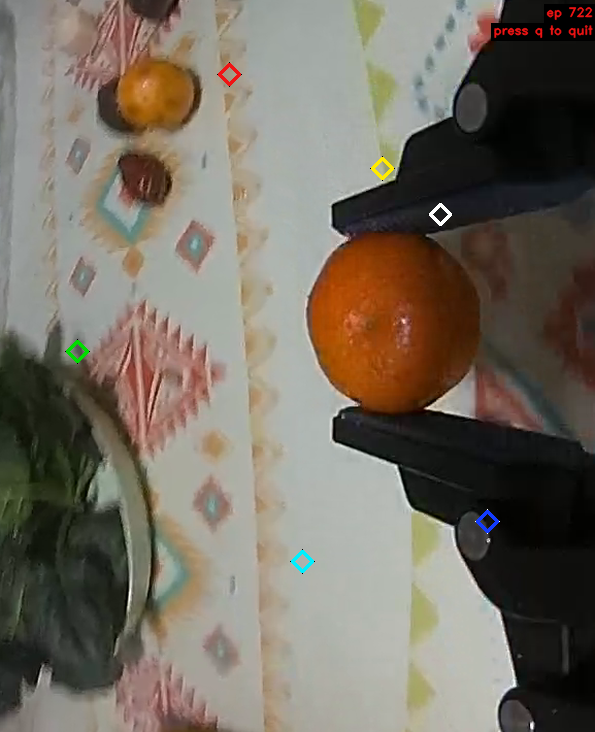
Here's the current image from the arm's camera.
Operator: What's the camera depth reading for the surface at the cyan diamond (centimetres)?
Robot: 24.1 cm
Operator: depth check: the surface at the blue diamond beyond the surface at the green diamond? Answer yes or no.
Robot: No
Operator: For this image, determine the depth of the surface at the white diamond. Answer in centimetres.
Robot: 9.7 cm
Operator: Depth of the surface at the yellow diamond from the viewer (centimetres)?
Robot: 21.3 cm
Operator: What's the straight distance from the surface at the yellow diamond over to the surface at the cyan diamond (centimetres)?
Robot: 15.0 cm
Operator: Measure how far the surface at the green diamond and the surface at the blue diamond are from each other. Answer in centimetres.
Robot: 29.1 cm
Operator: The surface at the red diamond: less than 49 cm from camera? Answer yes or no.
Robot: Yes
